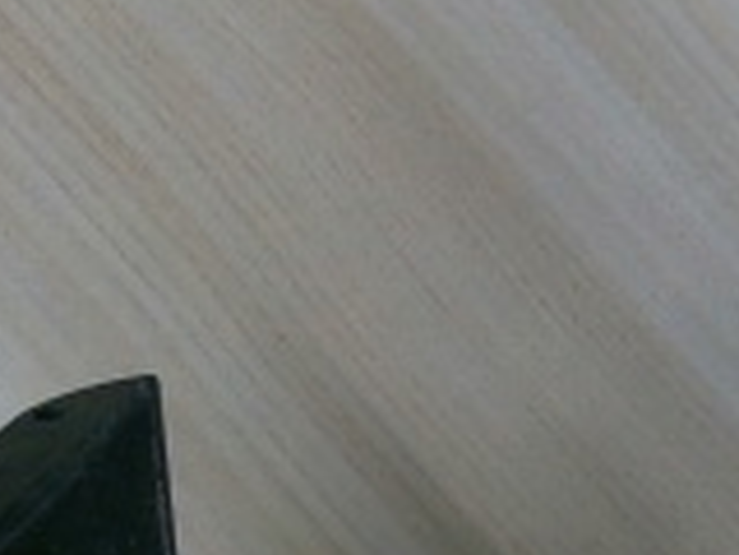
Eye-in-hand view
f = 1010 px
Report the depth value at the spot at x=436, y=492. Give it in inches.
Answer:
5.3 inches or so.
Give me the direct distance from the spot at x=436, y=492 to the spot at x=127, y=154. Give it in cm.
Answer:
Estimated: 6.3 centimetres.
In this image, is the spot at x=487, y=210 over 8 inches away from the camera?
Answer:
Nope
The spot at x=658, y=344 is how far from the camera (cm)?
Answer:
Looks like 13.8 centimetres.
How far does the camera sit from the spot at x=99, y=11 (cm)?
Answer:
15.0 centimetres.
